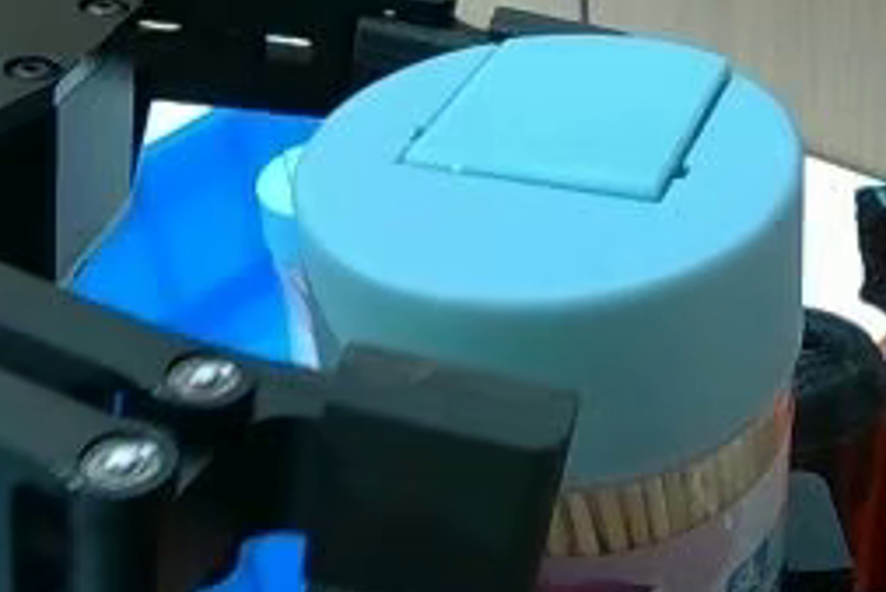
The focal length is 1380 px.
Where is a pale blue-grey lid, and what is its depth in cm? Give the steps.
Pixel: (544, 211)
Endpoints: (302, 259), (800, 259)
Apparent span = 800 − 302 = 498 px
Real span ≈ 4.2 cm
Distance = focal length × real span / apparent span = 1380 × 4.2 / 498 = 11.6 cm
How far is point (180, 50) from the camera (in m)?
0.171
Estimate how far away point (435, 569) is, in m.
0.109
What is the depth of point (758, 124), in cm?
12.6
